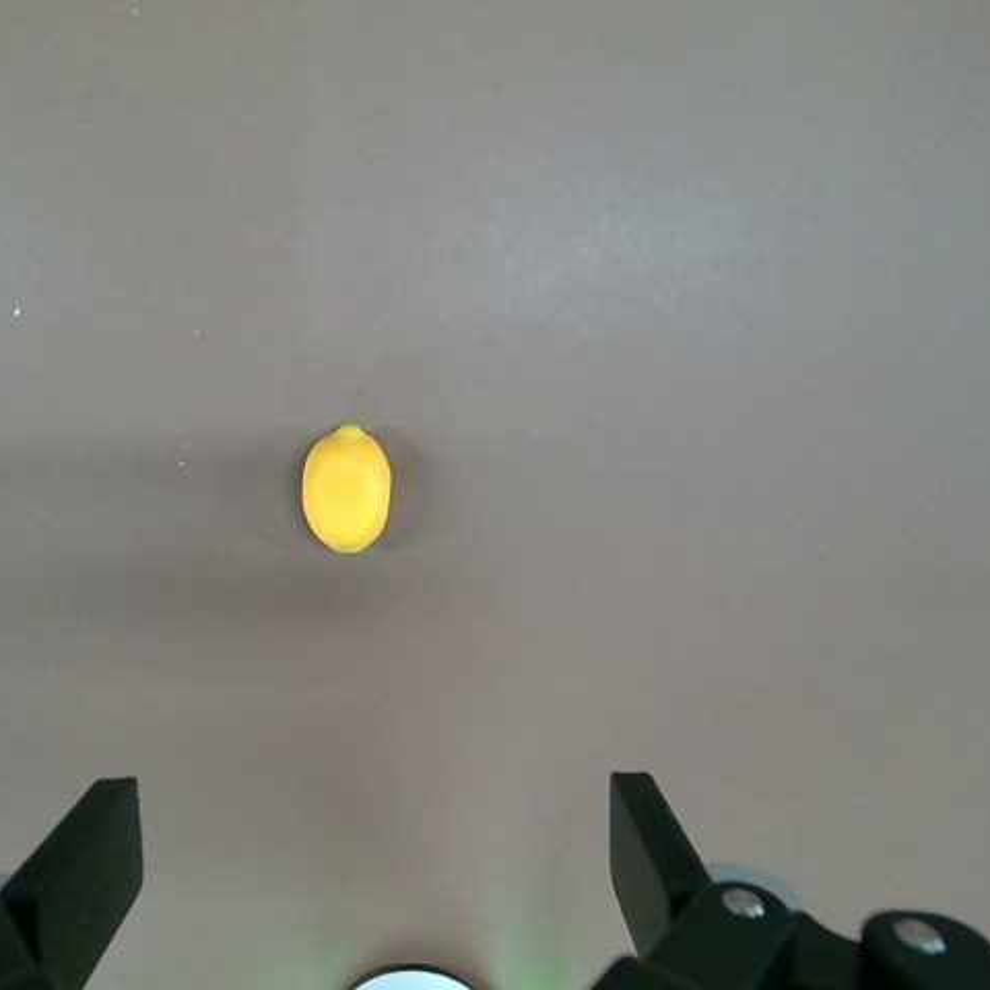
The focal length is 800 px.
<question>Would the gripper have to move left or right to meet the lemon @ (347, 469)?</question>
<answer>left</answer>
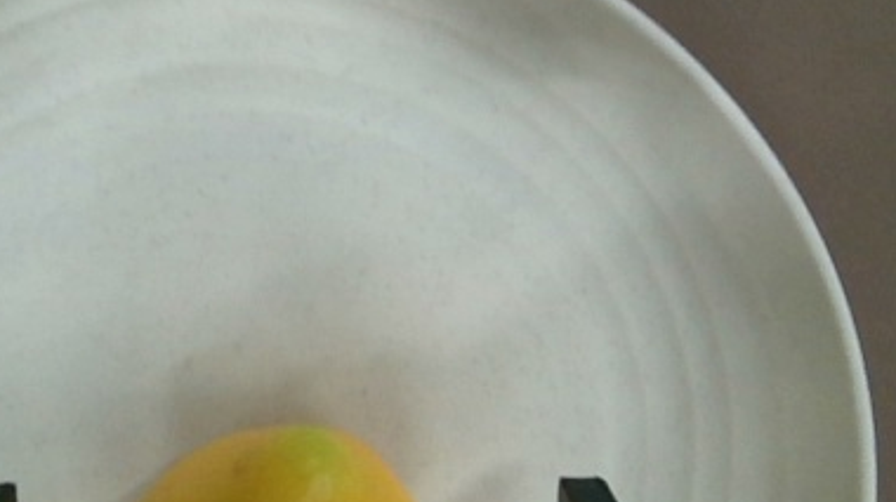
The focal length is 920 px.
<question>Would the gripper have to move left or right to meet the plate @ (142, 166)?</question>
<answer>left</answer>
